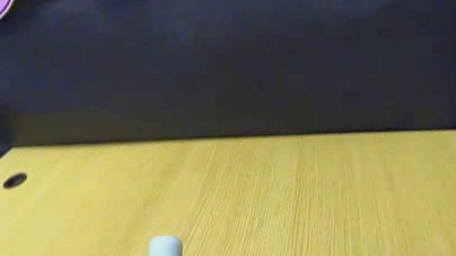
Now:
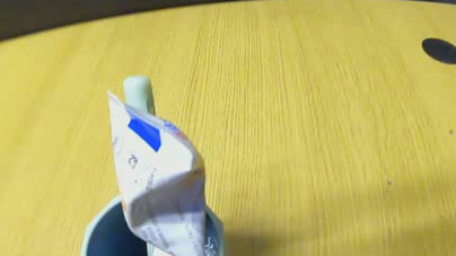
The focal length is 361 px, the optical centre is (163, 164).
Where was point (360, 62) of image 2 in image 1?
[441, 194]
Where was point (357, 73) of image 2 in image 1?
[438, 205]
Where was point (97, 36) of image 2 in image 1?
[201, 154]
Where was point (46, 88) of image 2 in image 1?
[152, 198]
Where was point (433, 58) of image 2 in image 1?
out of view
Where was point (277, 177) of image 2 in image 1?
out of view
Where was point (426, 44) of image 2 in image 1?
out of view
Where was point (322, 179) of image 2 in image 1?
out of view
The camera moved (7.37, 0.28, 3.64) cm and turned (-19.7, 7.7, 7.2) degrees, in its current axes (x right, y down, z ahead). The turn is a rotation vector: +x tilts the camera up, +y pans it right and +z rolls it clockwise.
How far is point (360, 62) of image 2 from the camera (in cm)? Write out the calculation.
In image 1: (441, 194)
Lens distortion: too large to triangulate
Estimated depth ≈ 36.4 cm
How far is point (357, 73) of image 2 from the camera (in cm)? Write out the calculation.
In image 1: (438, 205)
Lens distortion: too large to triangulate
Estimated depth ≈ 35.4 cm
